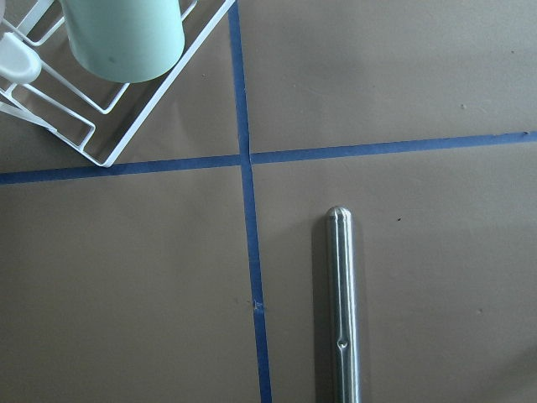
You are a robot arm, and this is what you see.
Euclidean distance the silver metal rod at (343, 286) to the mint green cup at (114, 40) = 25.7cm
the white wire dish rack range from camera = 34.5cm
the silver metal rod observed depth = 34.3cm
